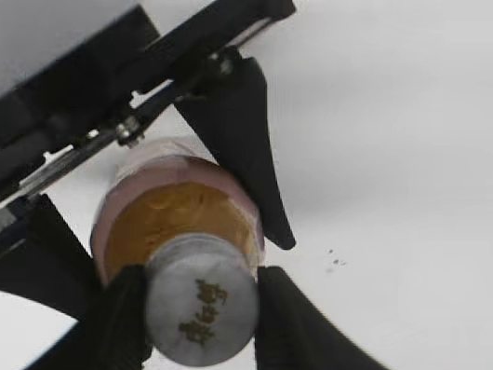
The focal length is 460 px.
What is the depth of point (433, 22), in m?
0.319
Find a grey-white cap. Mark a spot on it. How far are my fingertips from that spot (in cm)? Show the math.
Where the fingertips would meet: pixel (202, 302), depth ≈ 12.1 cm
Grey-white cap: pixel (201, 309), depth ≈ 10.8 cm
Ahead = object depth − fingertip depth = 10.8 − 12.1 = -1.3 cm
Right of the fingertips ≈ 0.0 cm
Down from the fingertips ≈ -0.1 cm
Distance = √(ahead² + right² + down²) = √((-1.3)² + 0.0² + (-0.1)²) = 1.3 cm
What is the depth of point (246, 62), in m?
0.144
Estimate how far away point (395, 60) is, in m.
0.321
